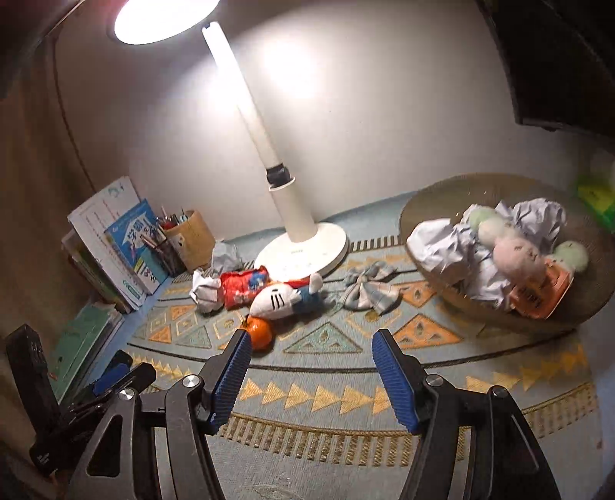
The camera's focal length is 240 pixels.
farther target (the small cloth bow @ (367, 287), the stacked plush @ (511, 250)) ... The small cloth bow
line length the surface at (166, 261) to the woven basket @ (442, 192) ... 0.600 m
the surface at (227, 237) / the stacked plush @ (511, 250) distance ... 0.527 m
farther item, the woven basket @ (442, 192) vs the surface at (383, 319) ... The woven basket @ (442, 192)
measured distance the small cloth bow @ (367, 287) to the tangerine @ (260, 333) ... 0.128 m
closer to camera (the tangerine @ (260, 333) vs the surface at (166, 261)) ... The tangerine @ (260, 333)
